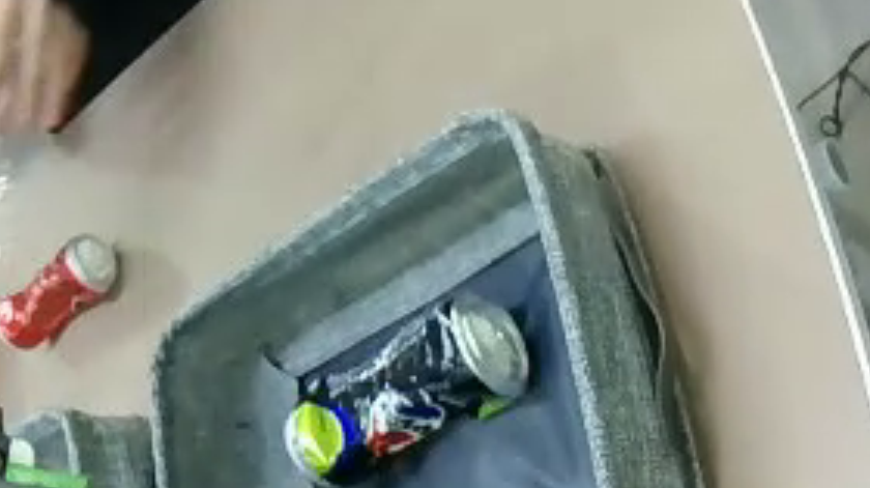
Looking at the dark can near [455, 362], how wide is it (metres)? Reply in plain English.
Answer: Width-wise, the dark can near [455, 362] comes in at 0.048 metres.
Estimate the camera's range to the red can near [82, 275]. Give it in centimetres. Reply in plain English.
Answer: In camera coordinates, the red can near [82, 275] has a depth of 85.4 centimetres.
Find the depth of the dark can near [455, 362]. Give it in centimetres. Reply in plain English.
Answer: Looking through the camera, the dark can near [455, 362] is about 52.7 centimetres away.
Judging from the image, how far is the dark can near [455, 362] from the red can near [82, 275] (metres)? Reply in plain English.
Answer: The straight-line distance between the dark can near [455, 362] and the red can near [82, 275] is 0.407 metres.
